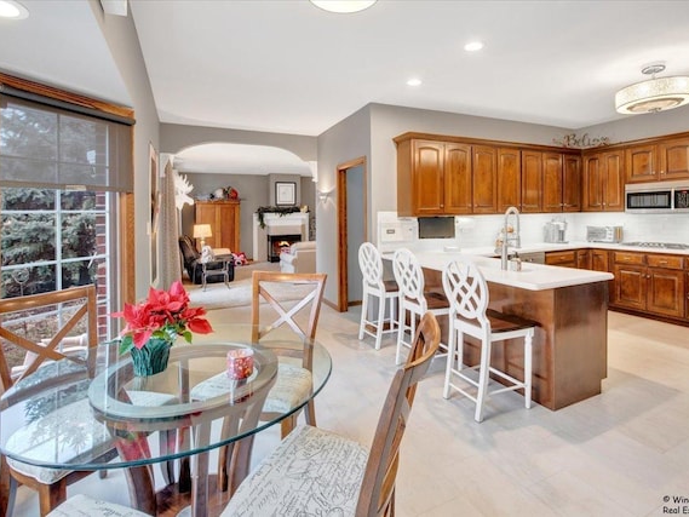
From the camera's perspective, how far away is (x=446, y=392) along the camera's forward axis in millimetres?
2752

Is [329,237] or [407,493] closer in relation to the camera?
[407,493]

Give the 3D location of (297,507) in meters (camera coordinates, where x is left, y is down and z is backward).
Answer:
(0.14, 0.72, -1.12)

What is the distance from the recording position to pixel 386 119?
14.8ft

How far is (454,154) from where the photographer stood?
14.6ft

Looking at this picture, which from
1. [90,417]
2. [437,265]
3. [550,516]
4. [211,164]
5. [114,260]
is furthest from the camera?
[211,164]

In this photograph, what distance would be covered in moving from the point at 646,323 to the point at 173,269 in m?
6.71

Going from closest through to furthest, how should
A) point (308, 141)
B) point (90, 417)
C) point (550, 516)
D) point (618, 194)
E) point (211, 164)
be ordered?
point (90, 417), point (550, 516), point (618, 194), point (308, 141), point (211, 164)

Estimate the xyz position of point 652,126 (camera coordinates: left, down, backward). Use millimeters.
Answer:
(-4005, -1719, -4881)

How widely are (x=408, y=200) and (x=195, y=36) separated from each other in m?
2.55

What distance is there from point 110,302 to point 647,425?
361cm

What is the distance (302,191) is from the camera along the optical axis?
12066 mm

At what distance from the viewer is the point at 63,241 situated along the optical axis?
2389 millimetres

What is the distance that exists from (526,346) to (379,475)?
6.64 ft

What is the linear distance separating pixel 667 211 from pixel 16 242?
20.5 ft

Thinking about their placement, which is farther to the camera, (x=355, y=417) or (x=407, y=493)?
(x=355, y=417)

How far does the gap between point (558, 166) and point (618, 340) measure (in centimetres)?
255

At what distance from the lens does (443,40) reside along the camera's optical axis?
9.68 feet

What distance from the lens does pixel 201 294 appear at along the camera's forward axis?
22.5ft

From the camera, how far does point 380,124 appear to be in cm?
448

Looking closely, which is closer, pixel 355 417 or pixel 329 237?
pixel 355 417

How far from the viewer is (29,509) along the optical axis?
5.78 feet

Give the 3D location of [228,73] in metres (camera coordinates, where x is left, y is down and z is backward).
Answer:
(1.08, -1.74, -3.65)
